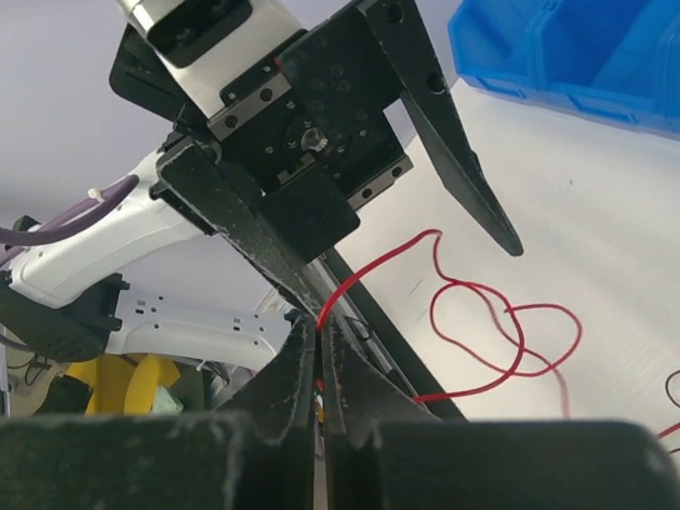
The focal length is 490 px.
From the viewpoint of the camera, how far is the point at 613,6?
55.2cm

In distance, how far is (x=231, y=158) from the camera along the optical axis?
0.227 metres

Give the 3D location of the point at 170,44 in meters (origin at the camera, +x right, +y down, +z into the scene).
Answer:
(-0.070, -0.087, 0.199)

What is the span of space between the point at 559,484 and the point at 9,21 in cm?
75.0

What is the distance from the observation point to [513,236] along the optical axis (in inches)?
8.60

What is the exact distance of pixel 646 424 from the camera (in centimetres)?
41.1

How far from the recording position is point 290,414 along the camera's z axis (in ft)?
0.246

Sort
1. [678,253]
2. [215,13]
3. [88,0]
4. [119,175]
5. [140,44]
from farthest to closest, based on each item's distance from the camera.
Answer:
[119,175] > [88,0] > [678,253] > [140,44] > [215,13]

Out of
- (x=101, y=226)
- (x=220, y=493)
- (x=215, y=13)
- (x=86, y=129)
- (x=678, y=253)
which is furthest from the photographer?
(x=86, y=129)

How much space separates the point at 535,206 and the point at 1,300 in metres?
0.549

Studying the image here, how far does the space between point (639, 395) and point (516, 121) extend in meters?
0.376

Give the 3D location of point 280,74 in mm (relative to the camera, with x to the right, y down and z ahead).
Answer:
(-27, -80, 218)

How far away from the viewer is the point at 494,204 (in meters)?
0.212

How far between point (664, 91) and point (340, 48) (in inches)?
14.32

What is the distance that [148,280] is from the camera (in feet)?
2.703

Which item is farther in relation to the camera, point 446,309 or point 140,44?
point 446,309

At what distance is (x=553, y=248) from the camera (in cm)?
53.9

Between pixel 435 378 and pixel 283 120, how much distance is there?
43.5cm

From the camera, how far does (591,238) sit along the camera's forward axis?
51.2 cm

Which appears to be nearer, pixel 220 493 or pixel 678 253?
pixel 220 493

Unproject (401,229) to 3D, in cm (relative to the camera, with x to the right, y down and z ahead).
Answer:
(9.2, -3.8, 73.5)

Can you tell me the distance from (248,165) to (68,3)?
0.535 m
